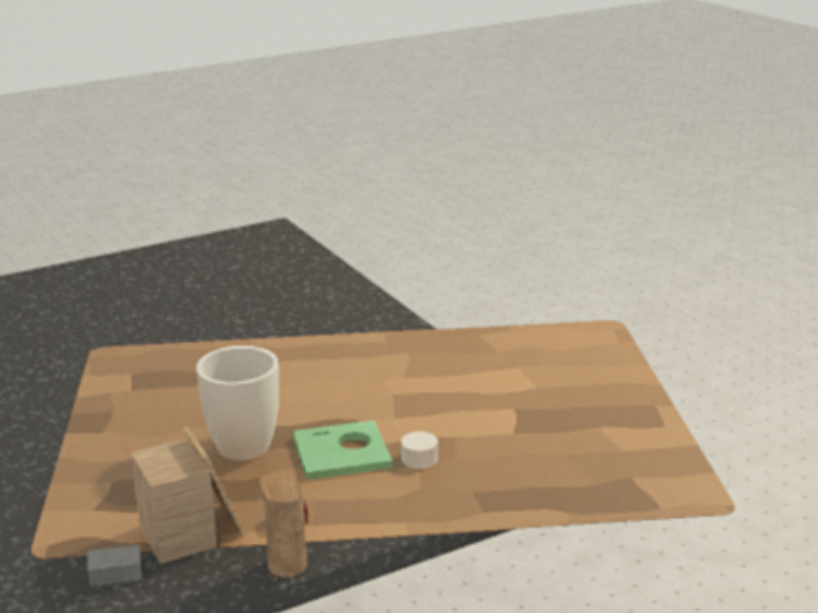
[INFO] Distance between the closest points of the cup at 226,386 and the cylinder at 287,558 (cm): 15.3
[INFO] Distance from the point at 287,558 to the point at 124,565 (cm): 14.4
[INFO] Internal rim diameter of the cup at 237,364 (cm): 7.5
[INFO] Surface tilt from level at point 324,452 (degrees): 0
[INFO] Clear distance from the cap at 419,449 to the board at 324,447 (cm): 1.3
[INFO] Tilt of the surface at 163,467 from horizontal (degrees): 0
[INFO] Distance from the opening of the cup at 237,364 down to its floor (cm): 9.1
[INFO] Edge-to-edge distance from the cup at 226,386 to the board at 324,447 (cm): 2.3
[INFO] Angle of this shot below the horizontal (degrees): 25
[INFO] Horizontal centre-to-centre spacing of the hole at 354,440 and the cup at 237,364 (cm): 11.8
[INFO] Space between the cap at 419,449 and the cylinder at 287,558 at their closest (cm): 17.8
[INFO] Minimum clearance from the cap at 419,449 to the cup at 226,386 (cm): 13.2
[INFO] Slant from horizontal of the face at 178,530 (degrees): 90
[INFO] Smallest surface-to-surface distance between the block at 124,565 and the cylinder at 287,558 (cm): 11.3
